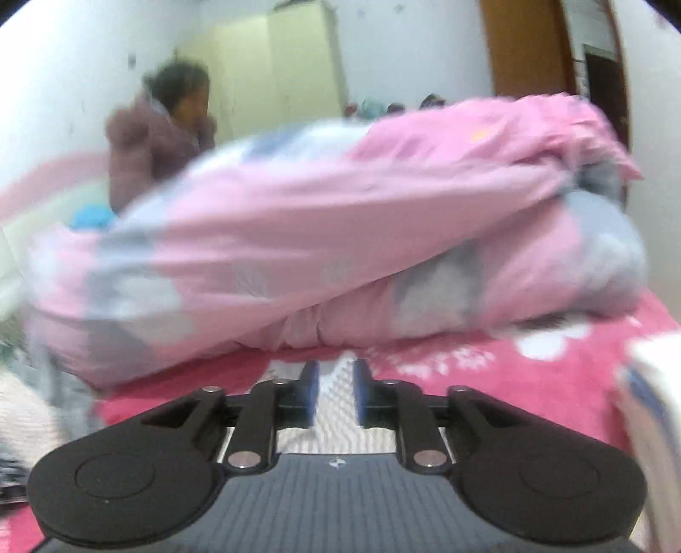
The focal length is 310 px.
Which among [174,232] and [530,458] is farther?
[174,232]

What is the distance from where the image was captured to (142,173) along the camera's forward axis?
65.3 cm

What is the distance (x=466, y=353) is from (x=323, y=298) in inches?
9.28

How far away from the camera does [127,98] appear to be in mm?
1231

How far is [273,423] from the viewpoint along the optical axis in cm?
7.0

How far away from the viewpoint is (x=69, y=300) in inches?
14.62

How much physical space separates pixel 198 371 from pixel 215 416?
499mm

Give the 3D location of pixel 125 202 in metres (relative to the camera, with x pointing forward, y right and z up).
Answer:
(0.617, -0.511, 0.213)

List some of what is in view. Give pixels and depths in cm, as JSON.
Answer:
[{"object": "pink bedsheet", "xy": [511, 374], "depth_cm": 40.1}]

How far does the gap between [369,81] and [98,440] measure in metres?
2.345

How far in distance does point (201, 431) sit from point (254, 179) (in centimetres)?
30.9

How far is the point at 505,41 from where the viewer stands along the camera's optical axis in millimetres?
1296

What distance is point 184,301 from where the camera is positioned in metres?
0.359

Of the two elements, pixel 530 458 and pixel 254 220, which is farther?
pixel 254 220

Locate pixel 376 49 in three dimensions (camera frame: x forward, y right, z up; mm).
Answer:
(1705, 263, 1652)

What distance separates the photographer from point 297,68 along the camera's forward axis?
5.056 feet

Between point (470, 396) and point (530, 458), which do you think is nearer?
point (530, 458)

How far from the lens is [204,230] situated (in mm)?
327
